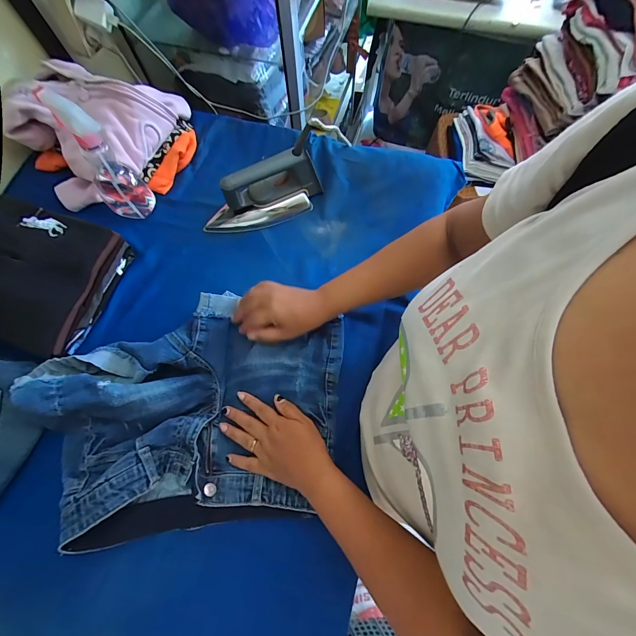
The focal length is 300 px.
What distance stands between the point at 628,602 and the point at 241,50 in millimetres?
966

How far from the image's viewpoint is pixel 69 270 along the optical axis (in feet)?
1.523

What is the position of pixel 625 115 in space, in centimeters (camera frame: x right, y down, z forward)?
(16.5, -10.9, 16.4)

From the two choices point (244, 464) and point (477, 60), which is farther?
point (477, 60)

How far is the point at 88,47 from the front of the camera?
1.993 ft

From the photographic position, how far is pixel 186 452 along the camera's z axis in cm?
42.5

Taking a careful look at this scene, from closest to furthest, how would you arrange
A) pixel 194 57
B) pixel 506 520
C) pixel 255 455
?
pixel 506 520 → pixel 255 455 → pixel 194 57

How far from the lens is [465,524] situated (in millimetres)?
180

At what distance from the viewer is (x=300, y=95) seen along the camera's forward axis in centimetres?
74.7

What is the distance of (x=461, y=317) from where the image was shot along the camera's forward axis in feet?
0.690

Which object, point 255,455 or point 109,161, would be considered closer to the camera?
point 255,455

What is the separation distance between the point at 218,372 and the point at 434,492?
1.109ft

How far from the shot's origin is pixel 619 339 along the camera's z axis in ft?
0.456

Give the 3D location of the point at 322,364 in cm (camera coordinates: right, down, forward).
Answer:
(0.7, 7.1, 46.3)

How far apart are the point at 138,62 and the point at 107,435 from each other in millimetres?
907

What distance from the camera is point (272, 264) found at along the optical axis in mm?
549

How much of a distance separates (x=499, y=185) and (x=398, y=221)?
30.3 cm

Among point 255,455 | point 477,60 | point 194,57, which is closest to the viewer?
point 255,455

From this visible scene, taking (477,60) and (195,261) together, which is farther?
(477,60)

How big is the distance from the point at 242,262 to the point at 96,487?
38.2 centimetres

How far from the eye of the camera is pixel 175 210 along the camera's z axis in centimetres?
58.7

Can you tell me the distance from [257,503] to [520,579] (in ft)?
1.076

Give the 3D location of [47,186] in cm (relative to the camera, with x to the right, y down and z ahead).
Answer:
(-52.1, -25.3, 57.7)
